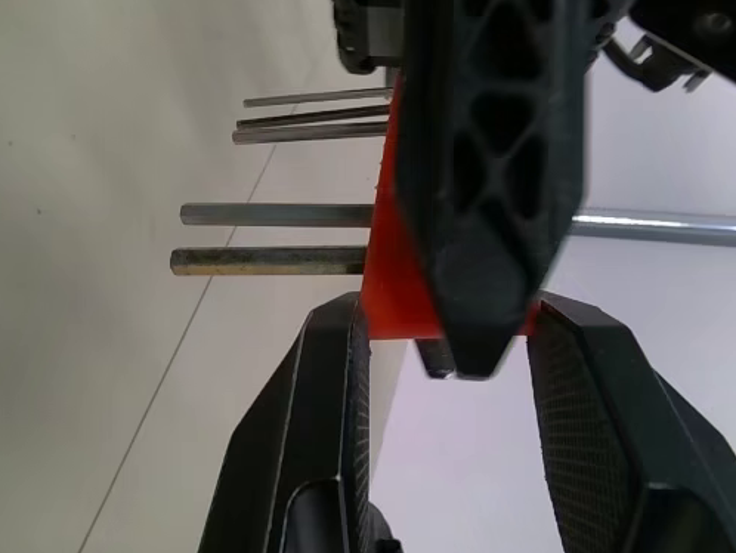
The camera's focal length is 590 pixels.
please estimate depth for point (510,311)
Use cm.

8

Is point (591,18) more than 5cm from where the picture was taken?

yes

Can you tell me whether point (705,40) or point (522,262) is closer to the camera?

point (522,262)

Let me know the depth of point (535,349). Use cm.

8

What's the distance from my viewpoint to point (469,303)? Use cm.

8

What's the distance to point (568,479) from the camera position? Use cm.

7

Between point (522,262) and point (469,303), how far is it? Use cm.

1

